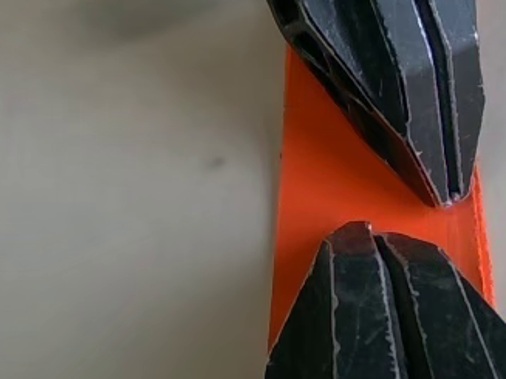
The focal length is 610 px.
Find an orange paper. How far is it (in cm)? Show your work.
Pixel: (336, 181)
Edge pixels: (279, 198), (482, 212)
Span in pixels = √((482 − 279)² + (212 − 198)²) = 203 px
Real span ≈ 3.6 cm
Depth = focal length × real span / span in pixels = 610 × 3.6 / 203 = 10.8 cm
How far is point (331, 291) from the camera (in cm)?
7.2
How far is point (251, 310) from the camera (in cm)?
10.4
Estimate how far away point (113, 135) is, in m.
0.12
